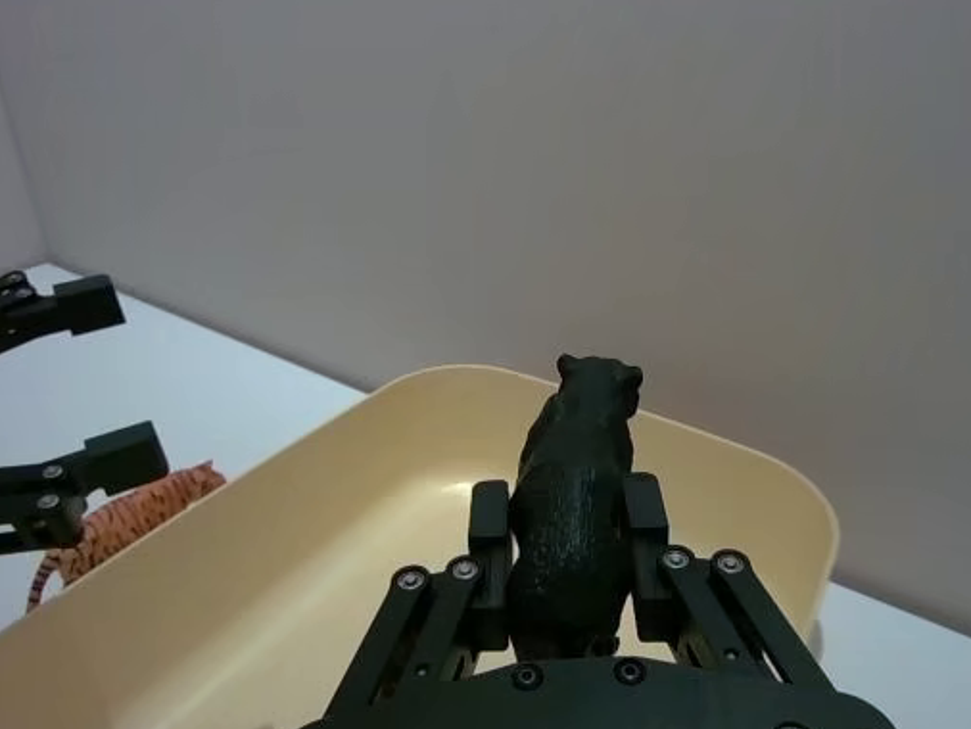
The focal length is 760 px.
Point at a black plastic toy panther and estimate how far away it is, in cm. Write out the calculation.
Pixel: (576, 449)
Edge pixels: (511, 505), (624, 511)
Span in the image = √((624 - 511)² + (511 - 505)²) = 113 px
Real span ≈ 2.4 cm
Depth = focal length · real span / span in the image = 760 · 2.4 / 113 = 16.1 cm
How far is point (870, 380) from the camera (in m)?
0.346
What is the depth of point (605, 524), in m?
0.157
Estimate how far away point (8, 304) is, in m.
0.250
